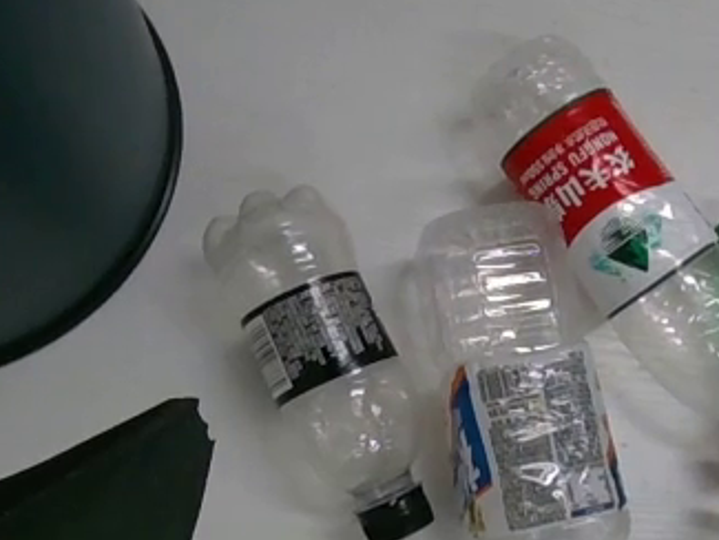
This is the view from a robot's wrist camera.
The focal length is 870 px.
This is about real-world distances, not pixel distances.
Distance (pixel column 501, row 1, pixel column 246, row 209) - 0.194 metres
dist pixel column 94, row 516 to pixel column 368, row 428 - 0.243 metres
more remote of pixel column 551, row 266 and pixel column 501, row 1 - pixel column 501, row 1
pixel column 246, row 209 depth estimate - 0.369 metres
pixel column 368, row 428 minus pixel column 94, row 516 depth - 0.238 metres
